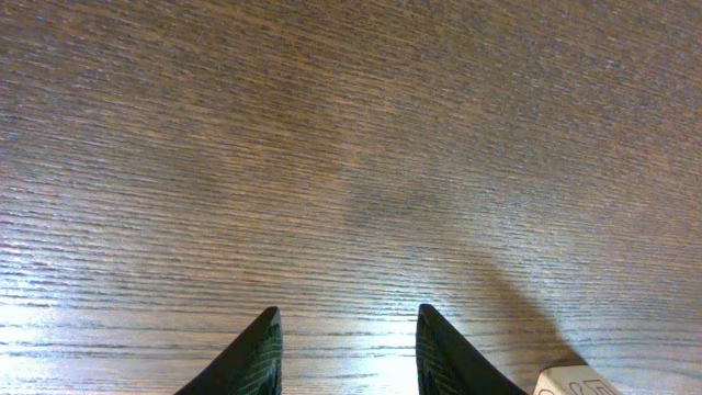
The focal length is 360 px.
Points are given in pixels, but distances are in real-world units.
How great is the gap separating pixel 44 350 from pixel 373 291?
11.3 centimetres

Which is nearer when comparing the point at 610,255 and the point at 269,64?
the point at 269,64

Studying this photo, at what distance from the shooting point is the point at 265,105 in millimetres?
109

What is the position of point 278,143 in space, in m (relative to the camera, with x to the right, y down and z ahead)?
(-0.024, -0.018, 0.113)

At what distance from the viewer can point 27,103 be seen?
9.6 cm

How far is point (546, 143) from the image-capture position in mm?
133

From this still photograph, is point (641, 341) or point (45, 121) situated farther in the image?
point (641, 341)

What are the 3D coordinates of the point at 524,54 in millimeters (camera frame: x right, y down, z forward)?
(59, -49, 121)

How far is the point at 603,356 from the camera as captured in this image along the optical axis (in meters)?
0.18

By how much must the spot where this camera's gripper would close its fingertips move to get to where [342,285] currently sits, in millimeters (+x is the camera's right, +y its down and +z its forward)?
(-3, -1, 38)

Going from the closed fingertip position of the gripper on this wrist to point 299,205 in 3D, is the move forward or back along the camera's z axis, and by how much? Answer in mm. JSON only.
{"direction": "forward", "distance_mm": 25}

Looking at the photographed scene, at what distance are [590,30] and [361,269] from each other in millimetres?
117

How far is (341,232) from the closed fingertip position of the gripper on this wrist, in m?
0.04

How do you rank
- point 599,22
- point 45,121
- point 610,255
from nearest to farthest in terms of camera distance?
point 45,121
point 599,22
point 610,255

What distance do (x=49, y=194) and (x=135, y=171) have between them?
2.5cm

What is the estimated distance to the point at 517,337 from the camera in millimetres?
160

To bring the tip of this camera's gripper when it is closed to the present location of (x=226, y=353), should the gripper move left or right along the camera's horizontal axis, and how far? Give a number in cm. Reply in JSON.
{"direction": "left", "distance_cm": 2.3}

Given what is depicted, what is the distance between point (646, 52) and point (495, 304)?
0.11 meters

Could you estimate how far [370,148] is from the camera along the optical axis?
0.393 ft

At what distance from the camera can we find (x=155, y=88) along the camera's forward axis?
0.333ft

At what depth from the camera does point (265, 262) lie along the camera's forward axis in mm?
124

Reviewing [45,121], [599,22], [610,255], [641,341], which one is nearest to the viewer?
[45,121]

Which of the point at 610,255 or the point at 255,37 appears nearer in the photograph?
the point at 255,37

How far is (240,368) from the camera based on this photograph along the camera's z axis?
0.207 ft

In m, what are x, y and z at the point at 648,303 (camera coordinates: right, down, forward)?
(0.144, 0.051, 0.171)

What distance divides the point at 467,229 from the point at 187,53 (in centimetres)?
11.2

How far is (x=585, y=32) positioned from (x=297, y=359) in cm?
16.0
